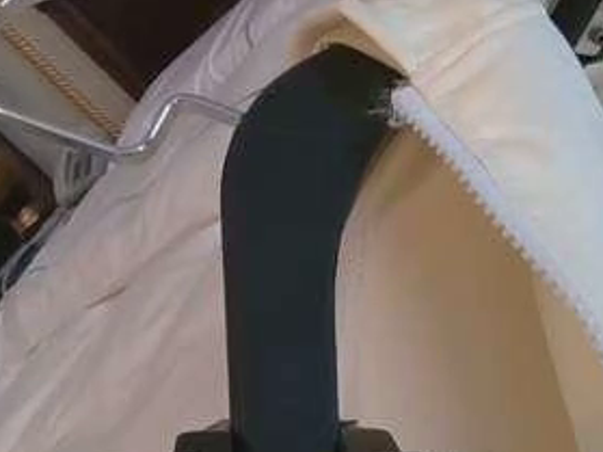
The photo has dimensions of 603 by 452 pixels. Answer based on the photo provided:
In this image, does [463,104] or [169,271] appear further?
[169,271]

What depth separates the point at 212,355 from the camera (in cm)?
63.6

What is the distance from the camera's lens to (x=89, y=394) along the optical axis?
2.635 ft

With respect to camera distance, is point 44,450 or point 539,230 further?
point 44,450

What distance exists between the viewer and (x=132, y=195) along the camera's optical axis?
1.211m

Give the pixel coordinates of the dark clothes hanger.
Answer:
(292, 221)

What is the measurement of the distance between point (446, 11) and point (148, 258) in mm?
812

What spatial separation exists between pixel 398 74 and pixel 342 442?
100mm

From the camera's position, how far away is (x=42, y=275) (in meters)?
1.333

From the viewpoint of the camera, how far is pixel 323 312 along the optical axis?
0.685ft

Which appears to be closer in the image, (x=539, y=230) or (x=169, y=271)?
(x=539, y=230)

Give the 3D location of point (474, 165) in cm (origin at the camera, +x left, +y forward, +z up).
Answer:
(-4.1, 20.8, 1.4)

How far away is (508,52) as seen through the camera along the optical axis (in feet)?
0.748

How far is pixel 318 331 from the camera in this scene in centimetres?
20.6

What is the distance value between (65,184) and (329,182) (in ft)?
6.946

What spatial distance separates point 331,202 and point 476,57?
0.053m

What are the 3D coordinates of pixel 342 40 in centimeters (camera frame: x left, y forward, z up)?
(-1.2, 25.1, 5.4)

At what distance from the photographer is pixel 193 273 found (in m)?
0.826
